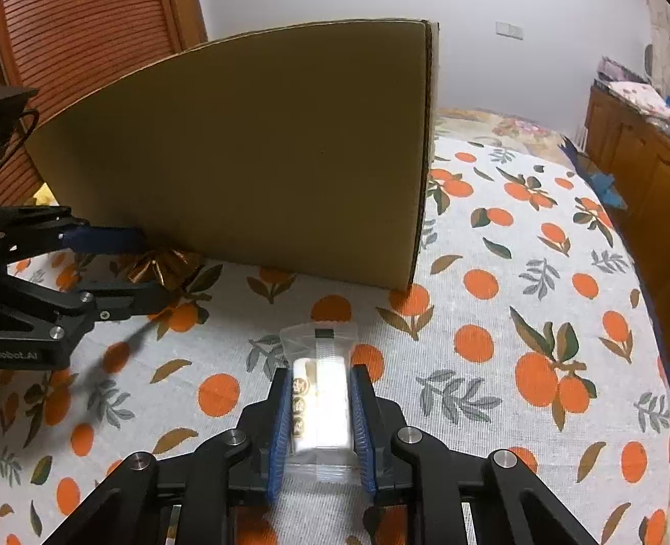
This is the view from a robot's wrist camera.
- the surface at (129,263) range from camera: 20cm
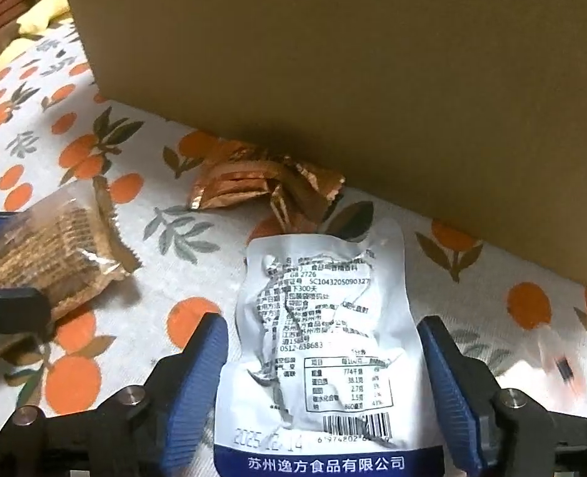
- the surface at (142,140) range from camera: 19cm
